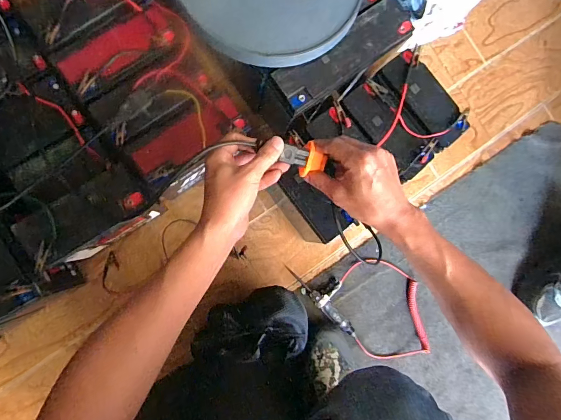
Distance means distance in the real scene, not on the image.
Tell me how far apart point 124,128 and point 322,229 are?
1.087 feet

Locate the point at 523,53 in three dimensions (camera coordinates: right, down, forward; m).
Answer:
(0.548, -0.355, 0.800)

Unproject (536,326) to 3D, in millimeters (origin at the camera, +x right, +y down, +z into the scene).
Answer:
(287, 130, 397)

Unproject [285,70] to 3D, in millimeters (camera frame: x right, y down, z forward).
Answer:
(8, -216, 548)

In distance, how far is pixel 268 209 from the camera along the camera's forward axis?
71.1 centimetres

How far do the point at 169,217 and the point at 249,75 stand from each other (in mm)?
318

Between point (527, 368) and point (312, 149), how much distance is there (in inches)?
13.54

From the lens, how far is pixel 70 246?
510 mm

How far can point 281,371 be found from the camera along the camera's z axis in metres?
0.640

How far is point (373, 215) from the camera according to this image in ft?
1.351

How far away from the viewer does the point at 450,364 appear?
0.733 meters

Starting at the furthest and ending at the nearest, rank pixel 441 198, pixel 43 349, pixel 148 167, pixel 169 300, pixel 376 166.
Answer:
pixel 441 198 > pixel 43 349 > pixel 148 167 > pixel 376 166 > pixel 169 300

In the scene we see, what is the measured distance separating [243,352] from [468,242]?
518 millimetres

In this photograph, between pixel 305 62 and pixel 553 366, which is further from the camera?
pixel 305 62

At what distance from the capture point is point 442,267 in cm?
40.1

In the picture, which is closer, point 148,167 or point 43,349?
point 148,167

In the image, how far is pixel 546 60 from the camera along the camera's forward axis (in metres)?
0.805

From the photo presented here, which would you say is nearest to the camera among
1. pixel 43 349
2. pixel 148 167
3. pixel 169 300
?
pixel 169 300

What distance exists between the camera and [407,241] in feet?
1.334

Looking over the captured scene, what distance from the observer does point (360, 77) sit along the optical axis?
573 mm

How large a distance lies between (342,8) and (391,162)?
0.927 feet

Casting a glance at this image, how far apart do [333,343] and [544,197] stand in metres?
0.580

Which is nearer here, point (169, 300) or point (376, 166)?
point (169, 300)
